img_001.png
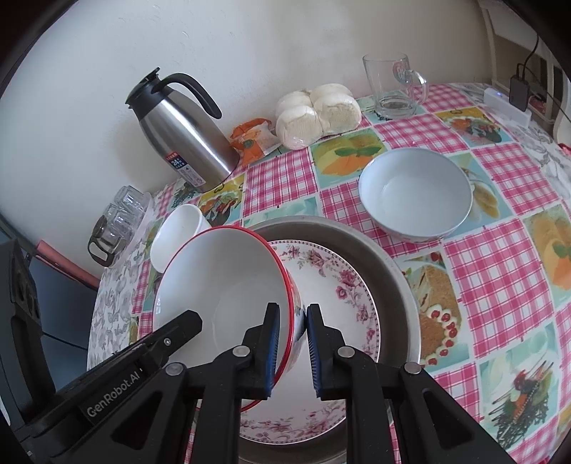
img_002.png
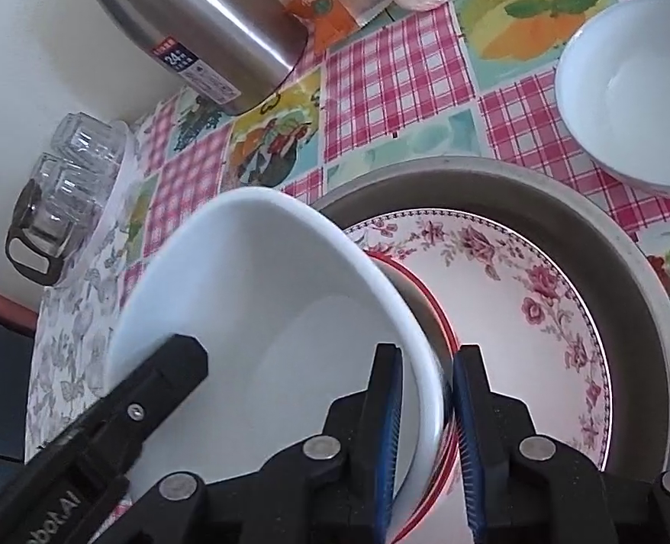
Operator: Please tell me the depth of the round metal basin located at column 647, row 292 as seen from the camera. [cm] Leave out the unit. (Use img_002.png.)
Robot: 13.6
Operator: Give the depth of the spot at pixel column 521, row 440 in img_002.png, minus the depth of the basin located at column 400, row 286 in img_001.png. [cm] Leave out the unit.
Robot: -6.1
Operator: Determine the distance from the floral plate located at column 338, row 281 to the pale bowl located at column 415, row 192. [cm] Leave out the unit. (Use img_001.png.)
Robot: 12.8
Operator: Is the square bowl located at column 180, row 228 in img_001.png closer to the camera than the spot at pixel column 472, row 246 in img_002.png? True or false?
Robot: False.
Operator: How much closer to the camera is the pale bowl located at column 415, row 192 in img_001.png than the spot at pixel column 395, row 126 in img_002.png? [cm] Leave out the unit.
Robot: 11.7
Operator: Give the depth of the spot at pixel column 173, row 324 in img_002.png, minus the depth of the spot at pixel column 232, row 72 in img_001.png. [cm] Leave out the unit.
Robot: -20.1
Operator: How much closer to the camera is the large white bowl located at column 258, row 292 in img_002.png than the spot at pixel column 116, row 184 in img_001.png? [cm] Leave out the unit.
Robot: 40.2
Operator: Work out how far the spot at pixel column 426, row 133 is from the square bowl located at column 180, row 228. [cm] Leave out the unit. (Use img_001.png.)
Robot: 43.5
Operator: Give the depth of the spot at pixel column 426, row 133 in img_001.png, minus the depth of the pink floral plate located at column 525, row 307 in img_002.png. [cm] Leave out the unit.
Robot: 7.6
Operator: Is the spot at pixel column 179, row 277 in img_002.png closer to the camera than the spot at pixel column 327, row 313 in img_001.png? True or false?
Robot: True.
